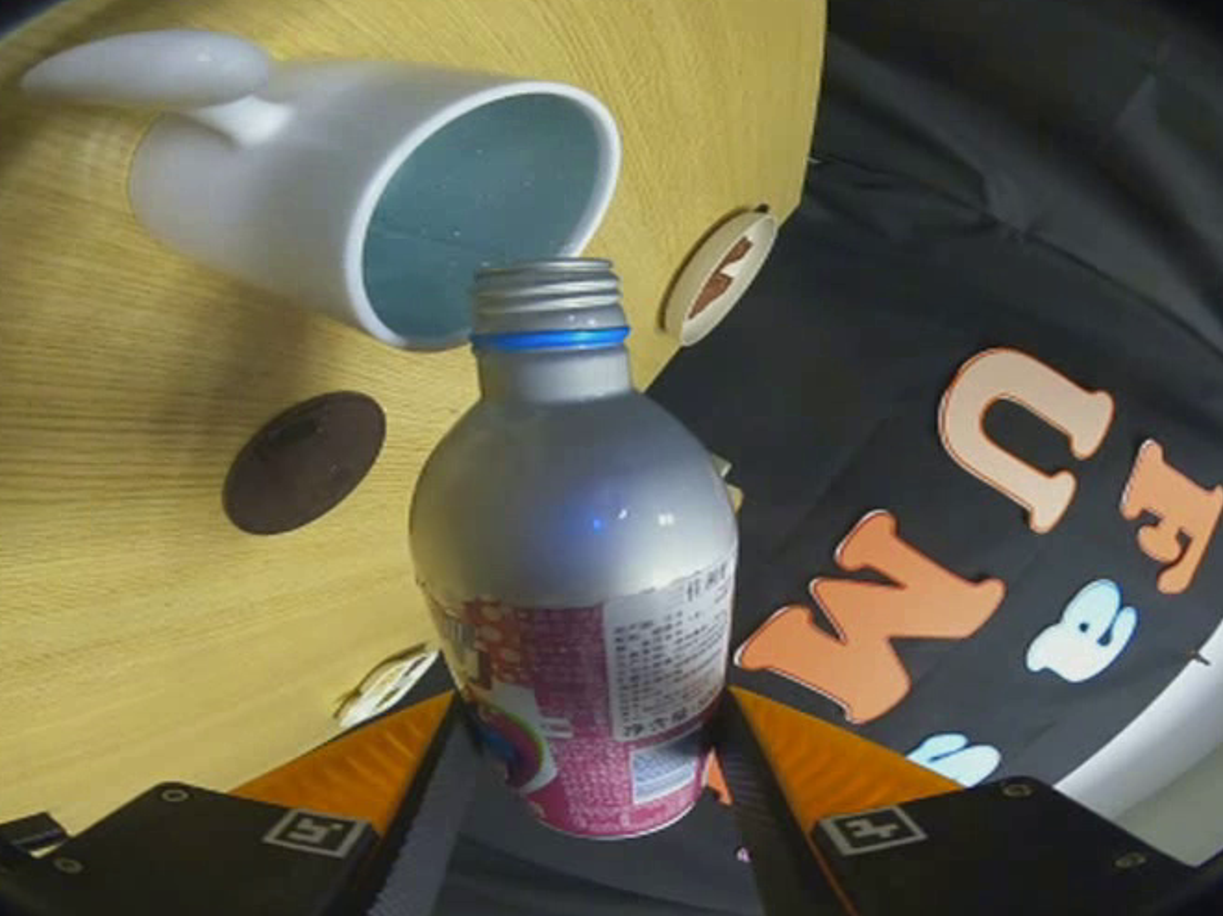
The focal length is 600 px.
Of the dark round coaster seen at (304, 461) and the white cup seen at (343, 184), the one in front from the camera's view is the white cup.
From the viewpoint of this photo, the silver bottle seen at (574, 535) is 3.9 in away.
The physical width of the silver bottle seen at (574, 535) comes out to 2.5 in.
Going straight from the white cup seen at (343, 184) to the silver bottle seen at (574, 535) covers 3.5 in.
